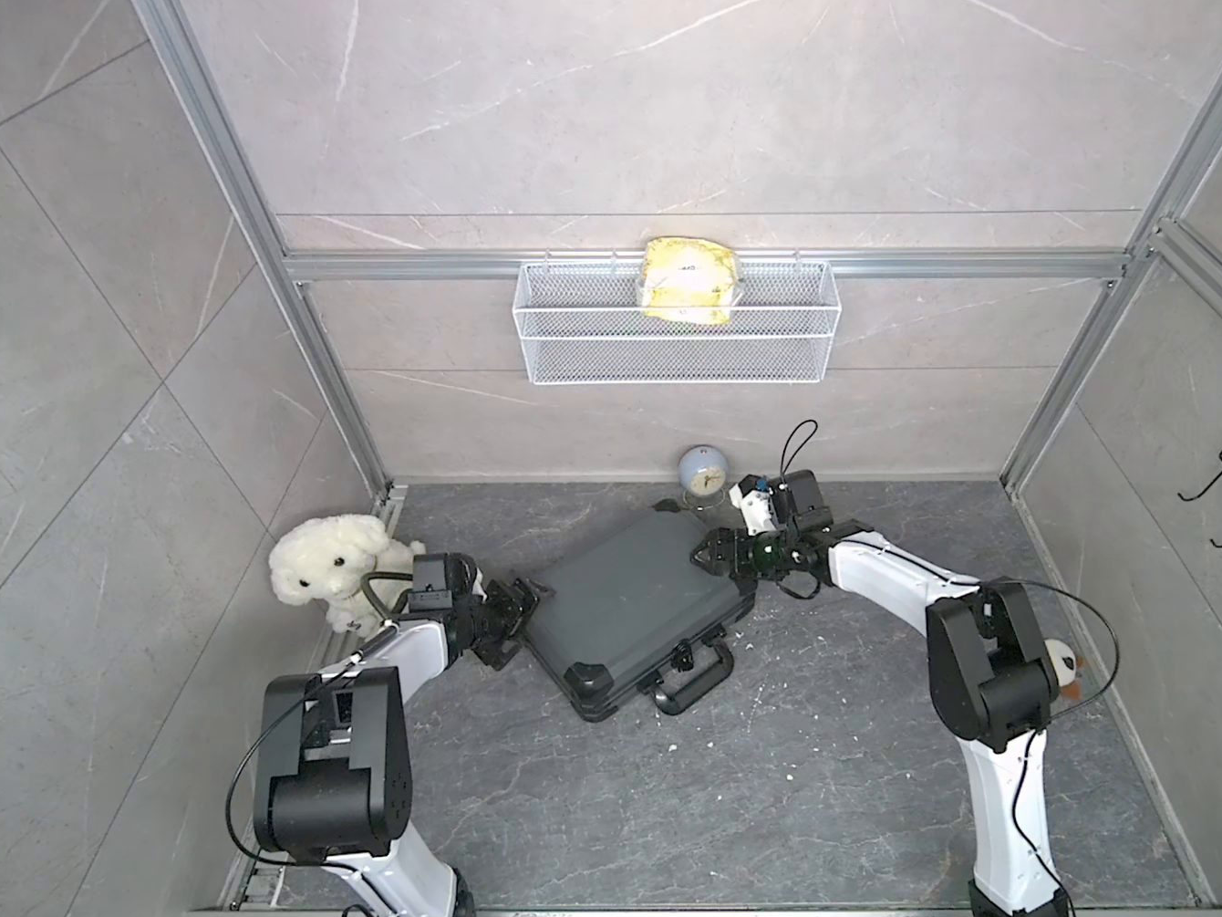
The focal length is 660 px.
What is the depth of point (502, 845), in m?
0.830
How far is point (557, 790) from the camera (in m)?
0.878
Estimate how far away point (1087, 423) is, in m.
1.080
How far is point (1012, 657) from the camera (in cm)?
60.0
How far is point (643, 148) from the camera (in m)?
0.833
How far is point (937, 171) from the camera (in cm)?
85.8
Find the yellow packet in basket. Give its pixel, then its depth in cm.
(687, 281), 87.7 cm
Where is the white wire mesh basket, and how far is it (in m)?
(567, 328), 0.906 m
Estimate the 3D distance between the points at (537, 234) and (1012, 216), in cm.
64.9
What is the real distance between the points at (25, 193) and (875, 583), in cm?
86.7
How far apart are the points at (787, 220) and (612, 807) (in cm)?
81.7
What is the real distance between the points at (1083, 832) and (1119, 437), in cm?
56.9
